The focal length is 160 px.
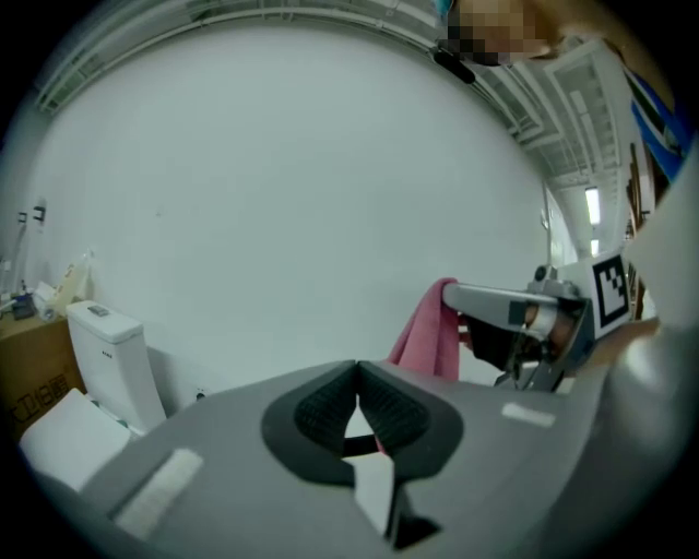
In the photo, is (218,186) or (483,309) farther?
(218,186)

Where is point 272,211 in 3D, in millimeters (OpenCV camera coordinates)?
(-250, -208, 463)

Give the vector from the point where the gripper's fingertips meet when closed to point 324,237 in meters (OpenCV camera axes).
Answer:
(-0.096, -0.182, 0.396)

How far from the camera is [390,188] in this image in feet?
1.83

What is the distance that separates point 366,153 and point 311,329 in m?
0.66

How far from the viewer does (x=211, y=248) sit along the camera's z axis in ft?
1.36

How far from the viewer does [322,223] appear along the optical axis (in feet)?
1.65

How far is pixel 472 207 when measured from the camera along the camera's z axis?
63.7 cm

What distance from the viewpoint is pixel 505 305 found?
108 millimetres

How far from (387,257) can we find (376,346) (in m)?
0.32

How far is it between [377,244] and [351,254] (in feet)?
0.33

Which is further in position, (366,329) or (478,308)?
(366,329)

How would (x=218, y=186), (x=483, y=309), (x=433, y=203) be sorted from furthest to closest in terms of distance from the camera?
(x=433, y=203)
(x=218, y=186)
(x=483, y=309)

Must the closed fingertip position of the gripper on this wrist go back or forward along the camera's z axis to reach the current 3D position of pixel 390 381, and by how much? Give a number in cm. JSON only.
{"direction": "back", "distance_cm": 3.5}

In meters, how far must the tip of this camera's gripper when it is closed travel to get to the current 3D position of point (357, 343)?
0.47

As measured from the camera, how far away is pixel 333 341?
20.64 inches

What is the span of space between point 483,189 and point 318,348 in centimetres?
106.6

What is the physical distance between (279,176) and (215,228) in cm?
26.3

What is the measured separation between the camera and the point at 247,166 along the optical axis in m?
0.43

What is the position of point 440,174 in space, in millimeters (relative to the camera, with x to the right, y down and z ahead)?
(386, -458, 604)

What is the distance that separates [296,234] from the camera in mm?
484

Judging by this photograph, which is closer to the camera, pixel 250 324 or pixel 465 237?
pixel 250 324

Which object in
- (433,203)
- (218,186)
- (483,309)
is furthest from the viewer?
(433,203)

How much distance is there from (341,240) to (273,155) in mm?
383

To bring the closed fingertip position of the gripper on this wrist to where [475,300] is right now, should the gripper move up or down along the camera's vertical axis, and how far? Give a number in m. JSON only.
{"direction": "up", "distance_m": 0.033}

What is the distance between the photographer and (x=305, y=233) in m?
0.49

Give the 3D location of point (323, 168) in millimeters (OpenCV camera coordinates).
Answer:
(-99, -375, 499)
